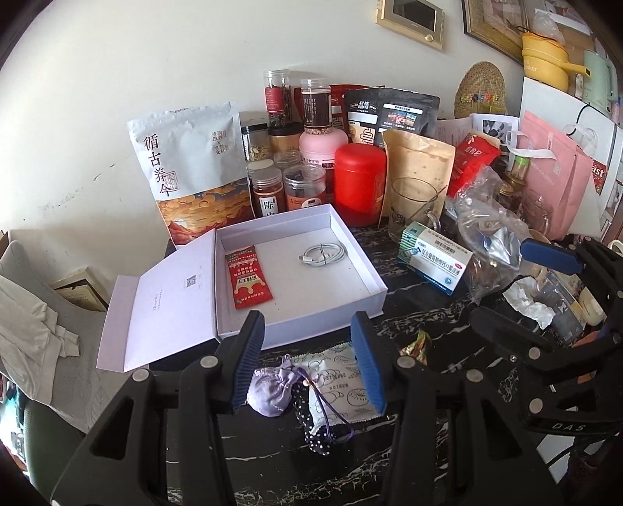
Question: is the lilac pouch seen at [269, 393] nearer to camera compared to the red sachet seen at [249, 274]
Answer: yep

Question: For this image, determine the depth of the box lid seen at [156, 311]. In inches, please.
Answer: 12.9

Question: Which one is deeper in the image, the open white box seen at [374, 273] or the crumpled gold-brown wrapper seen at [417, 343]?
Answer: open white box

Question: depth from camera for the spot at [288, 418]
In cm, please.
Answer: 23.4

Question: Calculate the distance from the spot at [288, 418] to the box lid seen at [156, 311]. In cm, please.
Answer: 26.3

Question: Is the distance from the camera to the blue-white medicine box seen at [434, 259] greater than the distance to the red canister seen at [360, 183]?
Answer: nope

